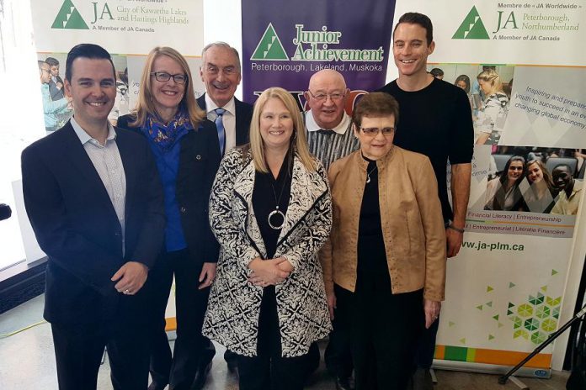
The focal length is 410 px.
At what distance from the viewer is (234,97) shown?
7.52 ft

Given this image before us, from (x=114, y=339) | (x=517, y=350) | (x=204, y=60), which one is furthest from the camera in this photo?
(x=517, y=350)

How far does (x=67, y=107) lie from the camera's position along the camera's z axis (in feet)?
8.46

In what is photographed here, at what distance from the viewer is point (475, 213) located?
254cm

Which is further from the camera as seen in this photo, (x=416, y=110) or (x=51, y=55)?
(x=51, y=55)

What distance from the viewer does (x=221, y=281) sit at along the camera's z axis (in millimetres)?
1904

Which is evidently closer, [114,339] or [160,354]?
[114,339]

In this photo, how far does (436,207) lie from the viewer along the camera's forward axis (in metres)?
1.81

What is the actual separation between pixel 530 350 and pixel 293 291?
190 cm

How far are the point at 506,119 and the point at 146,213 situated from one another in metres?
2.05

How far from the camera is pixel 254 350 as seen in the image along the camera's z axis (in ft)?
6.07

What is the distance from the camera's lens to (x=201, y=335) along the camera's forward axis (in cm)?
223

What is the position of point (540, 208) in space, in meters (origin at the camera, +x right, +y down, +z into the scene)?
(1.49, 0.08, 2.48)

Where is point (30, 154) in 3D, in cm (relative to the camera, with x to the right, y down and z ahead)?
(-99, -15, 155)

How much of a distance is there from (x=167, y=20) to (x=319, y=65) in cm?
96

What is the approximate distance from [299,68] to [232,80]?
48 cm

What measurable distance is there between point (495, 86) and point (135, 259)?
2140mm

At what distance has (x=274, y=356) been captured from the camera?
1.90 meters

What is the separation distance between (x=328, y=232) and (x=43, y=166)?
1.16 meters

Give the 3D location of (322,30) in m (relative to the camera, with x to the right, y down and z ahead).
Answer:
(0.18, -0.98, 2.45)

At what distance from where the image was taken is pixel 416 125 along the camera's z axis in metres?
2.11

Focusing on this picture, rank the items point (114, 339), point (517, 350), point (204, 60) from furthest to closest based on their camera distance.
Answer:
point (517, 350) > point (204, 60) > point (114, 339)
